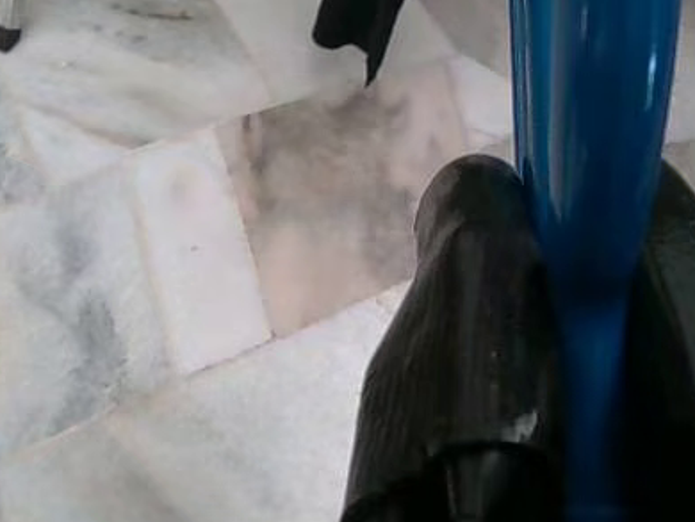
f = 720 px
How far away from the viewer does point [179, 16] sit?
Somewhere near 101.9 cm.
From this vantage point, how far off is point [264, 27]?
Its depth is about 103.3 cm.
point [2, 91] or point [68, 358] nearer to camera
Point [68, 358] is closest.
